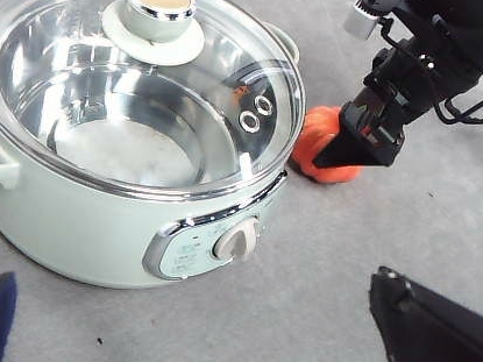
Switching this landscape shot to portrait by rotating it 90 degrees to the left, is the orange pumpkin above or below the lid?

above

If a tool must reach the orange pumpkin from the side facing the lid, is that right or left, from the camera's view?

left

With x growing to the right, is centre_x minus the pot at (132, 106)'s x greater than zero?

yes

